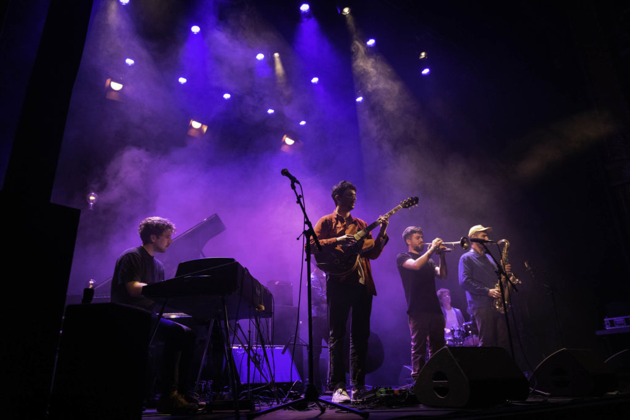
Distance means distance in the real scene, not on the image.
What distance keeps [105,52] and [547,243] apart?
28.4ft

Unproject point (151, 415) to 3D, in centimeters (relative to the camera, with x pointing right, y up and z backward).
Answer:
(-115, -144, -266)

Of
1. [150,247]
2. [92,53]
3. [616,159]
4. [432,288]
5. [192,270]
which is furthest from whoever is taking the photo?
[92,53]

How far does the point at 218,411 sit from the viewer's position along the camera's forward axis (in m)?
2.82

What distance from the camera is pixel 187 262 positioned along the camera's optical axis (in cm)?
282

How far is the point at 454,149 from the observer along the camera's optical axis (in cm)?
750

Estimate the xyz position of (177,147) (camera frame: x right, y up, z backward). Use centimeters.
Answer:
(-323, 146, -891)

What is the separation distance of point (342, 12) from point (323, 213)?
420 centimetres

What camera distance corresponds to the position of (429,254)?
4688 millimetres

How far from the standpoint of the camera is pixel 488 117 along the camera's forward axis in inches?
287

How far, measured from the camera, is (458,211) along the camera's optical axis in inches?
287

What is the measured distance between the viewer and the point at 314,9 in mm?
7637

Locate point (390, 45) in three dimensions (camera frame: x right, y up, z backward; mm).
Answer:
(1585, 3455, -7969)

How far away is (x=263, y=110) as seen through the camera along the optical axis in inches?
347

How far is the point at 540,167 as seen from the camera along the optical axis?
6648 mm

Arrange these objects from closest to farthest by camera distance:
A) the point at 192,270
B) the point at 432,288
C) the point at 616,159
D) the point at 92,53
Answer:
the point at 192,270 → the point at 432,288 → the point at 616,159 → the point at 92,53

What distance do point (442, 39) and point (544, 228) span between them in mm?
4189

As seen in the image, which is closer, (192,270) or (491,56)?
(192,270)

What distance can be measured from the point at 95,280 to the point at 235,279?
6.70 m

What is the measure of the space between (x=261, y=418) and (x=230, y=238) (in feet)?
22.8

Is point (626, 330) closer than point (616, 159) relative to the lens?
Yes

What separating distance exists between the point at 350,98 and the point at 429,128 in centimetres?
191

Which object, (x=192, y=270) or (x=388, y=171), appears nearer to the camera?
(x=192, y=270)
